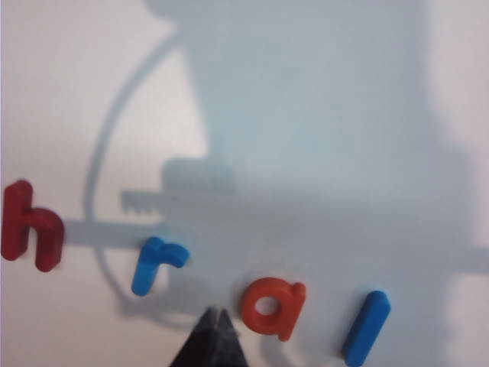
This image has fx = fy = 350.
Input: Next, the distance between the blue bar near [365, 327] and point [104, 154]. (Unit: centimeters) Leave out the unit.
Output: 10.9
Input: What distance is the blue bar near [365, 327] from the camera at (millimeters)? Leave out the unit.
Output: 124
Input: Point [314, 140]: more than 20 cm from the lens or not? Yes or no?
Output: No
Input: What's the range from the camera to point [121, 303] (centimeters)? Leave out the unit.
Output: 13.9
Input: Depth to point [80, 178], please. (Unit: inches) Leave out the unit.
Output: 4.8
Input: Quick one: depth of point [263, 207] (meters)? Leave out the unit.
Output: 0.118
